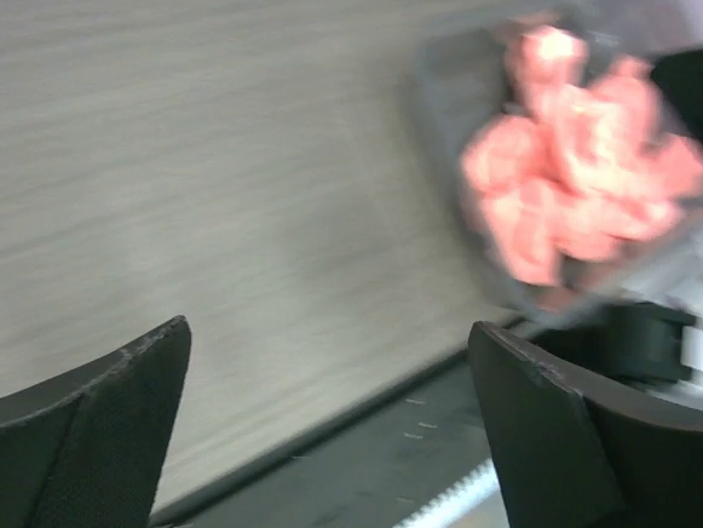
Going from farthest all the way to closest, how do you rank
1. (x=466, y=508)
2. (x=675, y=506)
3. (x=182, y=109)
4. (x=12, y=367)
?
(x=466, y=508), (x=182, y=109), (x=12, y=367), (x=675, y=506)

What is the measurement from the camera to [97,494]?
8.8 centimetres

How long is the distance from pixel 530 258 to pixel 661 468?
0.48 meters

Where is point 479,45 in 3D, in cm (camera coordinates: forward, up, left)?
(55.0, 25.1, -14.7)

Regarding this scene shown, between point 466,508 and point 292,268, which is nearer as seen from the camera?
point 292,268

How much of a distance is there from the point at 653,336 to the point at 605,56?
16.46 inches

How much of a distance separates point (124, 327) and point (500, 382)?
1.104ft

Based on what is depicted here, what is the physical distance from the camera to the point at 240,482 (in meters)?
0.39

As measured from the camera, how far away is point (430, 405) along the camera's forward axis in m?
0.47

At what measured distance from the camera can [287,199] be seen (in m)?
0.45

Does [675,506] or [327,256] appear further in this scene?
[327,256]

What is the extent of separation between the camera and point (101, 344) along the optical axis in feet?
1.21

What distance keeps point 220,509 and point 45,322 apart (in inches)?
7.98

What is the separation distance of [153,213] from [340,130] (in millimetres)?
199

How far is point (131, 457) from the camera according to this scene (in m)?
0.10

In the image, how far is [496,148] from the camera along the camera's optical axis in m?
0.53

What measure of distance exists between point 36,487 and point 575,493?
0.298 feet

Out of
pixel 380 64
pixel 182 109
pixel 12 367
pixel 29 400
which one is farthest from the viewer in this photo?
pixel 380 64

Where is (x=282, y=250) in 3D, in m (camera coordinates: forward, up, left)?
(0.437, 0.013, 0.063)

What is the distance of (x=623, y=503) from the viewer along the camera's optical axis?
7.2cm

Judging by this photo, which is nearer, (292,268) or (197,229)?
(197,229)

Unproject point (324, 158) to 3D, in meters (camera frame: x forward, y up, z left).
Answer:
(0.469, 0.104, 0.026)

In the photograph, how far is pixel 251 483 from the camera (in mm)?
394
